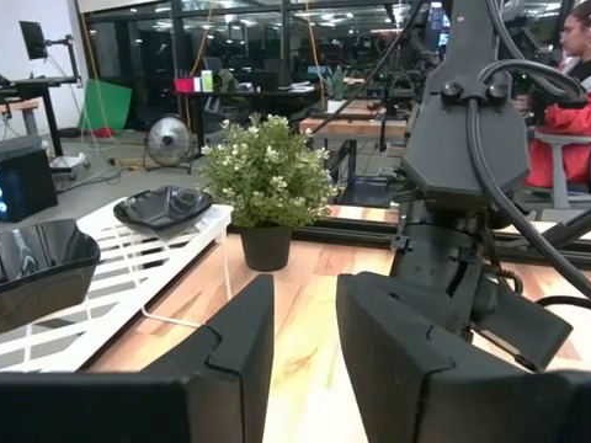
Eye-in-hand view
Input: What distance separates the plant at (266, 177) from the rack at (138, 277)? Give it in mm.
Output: roughly 258 millimetres
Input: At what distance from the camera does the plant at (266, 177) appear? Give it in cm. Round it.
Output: roughly 51 centimetres
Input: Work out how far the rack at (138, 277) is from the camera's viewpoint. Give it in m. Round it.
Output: roughly 0.28 metres
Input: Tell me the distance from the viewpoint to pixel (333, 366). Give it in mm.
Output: roughly 412 millimetres
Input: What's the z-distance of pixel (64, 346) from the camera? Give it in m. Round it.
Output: roughly 0.22 metres
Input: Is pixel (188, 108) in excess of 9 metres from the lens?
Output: nope
